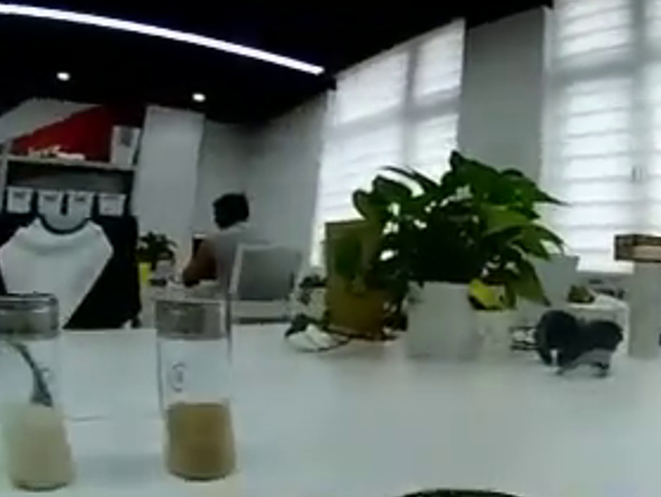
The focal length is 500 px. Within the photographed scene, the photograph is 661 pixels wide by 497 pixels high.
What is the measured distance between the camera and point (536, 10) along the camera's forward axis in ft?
8.396

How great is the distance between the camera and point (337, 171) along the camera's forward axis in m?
4.245

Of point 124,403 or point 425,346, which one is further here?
point 425,346

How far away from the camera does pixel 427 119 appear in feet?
11.011

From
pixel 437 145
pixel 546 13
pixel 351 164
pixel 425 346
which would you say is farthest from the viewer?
pixel 351 164

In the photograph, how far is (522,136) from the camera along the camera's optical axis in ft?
8.512

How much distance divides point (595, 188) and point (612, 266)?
1.347 feet

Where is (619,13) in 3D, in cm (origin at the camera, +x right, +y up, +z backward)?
(143.6, 131.6, -212.0)

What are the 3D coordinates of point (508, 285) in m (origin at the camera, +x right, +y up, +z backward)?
(0.322, -0.066, -0.864)

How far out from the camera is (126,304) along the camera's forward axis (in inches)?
41.77

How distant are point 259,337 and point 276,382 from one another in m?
0.408

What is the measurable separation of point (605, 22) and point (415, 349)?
233.3 cm

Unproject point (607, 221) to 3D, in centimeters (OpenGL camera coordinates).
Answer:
(133.2, 15.3, -215.3)

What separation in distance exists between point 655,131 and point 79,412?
2.432 metres

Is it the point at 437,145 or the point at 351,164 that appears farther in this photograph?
the point at 351,164

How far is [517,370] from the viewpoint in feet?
2.327

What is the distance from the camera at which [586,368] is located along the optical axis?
0.715m

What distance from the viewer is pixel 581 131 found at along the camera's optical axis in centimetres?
230.2

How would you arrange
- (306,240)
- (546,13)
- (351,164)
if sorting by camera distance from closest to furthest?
(546,13) < (351,164) < (306,240)

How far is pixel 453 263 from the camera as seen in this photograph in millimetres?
826

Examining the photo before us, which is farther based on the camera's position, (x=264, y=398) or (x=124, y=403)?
(x=264, y=398)

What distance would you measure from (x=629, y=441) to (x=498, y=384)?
26.6cm

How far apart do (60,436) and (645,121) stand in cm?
250.0
